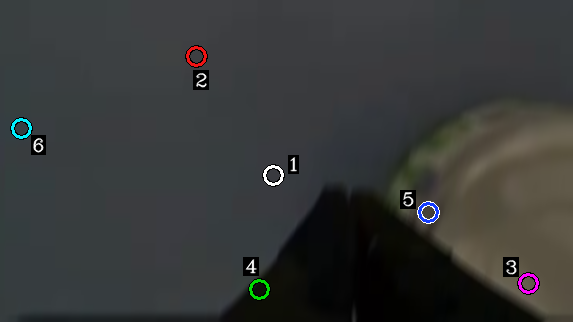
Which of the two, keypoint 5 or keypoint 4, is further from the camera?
Keypoint 5.

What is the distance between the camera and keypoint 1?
Roughly 0.139 metres.

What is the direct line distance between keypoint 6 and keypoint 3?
Roughly 0.134 metres.

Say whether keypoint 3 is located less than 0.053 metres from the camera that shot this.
Nope.

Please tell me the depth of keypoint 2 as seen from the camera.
Roughly 0.132 metres.

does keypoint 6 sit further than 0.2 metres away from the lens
Nope.

